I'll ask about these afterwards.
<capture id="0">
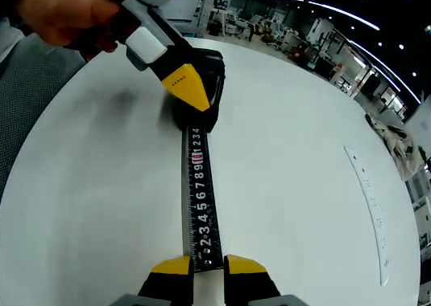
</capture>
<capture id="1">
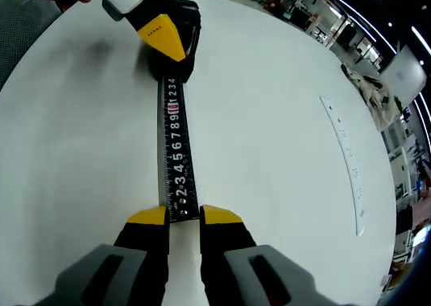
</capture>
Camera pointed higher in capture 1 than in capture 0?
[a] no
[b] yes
a
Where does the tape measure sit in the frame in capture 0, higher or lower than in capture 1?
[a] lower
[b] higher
a
